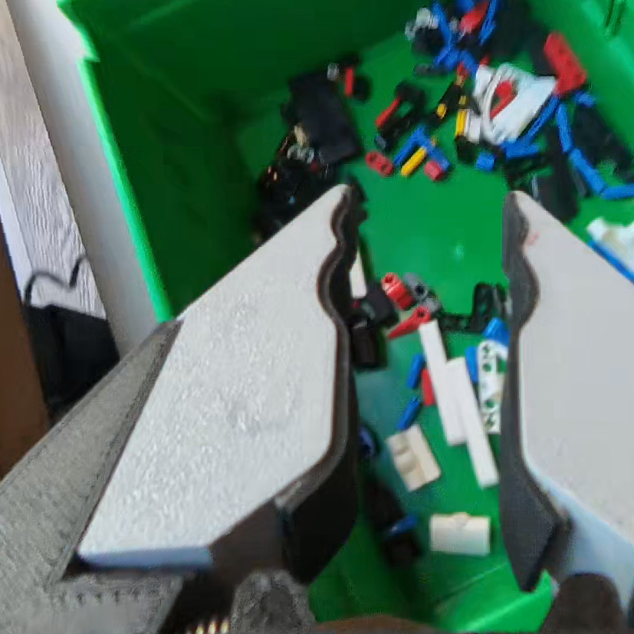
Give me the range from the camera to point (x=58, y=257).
About 37.5 cm.

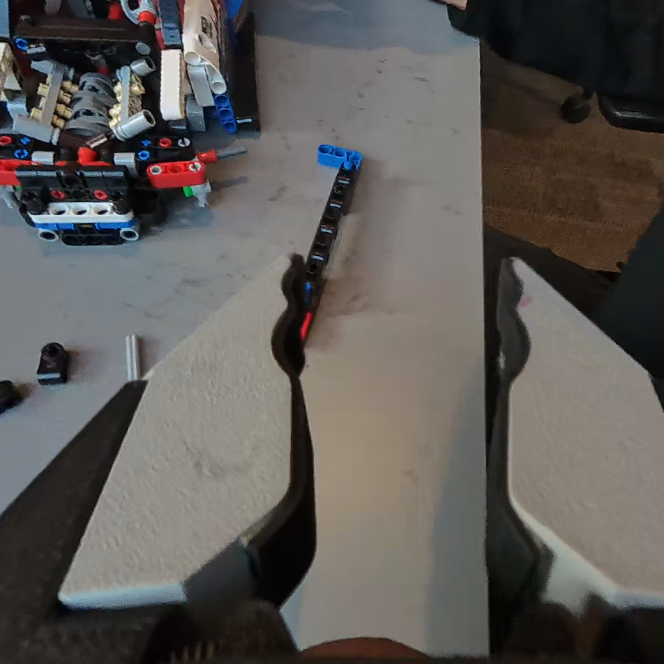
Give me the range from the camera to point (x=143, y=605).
About 6.6 cm.

